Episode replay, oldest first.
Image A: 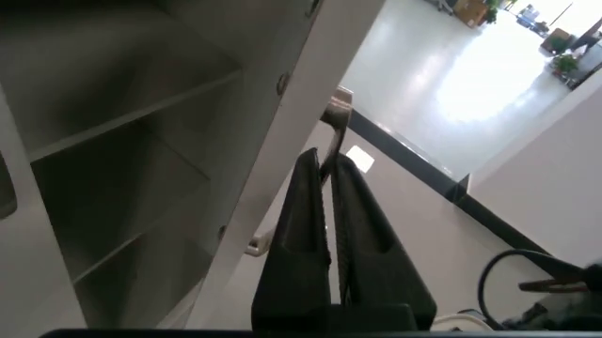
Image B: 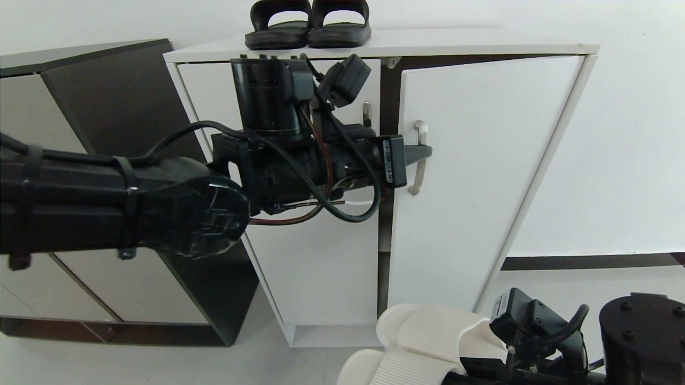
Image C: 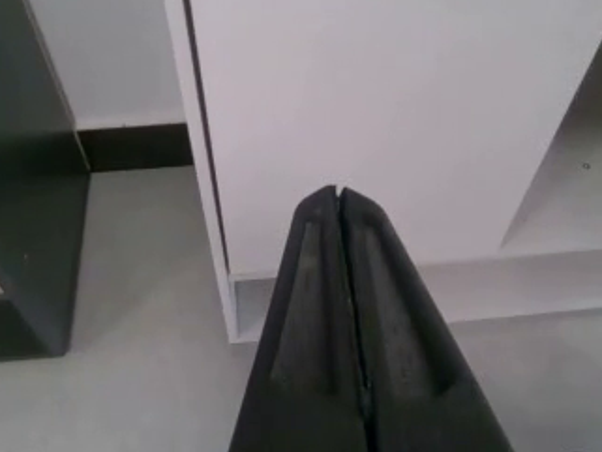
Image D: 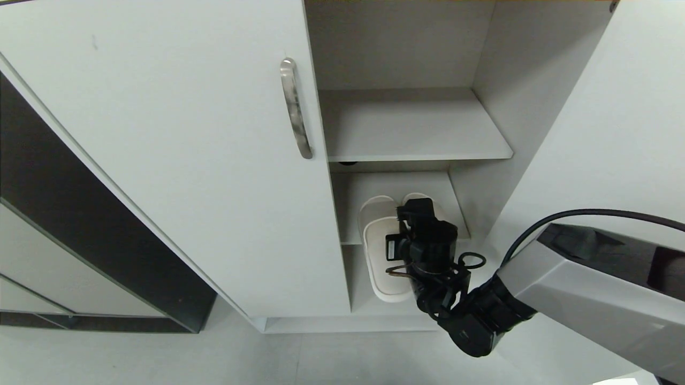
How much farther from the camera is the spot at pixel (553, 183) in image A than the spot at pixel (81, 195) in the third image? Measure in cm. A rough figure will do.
41
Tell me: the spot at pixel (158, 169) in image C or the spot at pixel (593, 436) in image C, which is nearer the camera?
spot at pixel (593, 436) in image C
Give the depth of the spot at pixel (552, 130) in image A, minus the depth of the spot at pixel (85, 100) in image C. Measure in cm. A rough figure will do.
39
